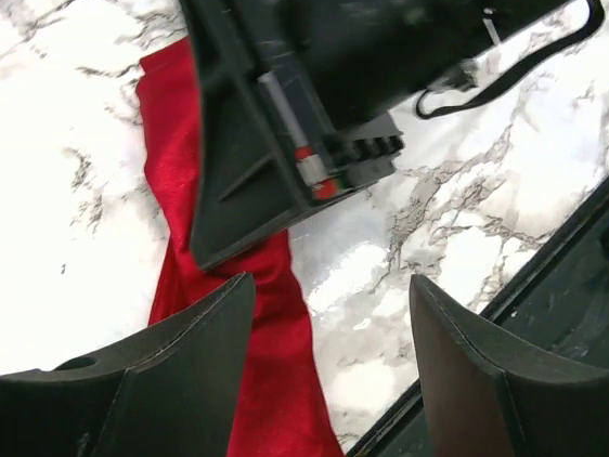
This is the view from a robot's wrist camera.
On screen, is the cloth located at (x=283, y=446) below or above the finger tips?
Below.
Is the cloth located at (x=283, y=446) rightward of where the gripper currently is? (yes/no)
No.
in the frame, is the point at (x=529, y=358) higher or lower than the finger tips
Lower.
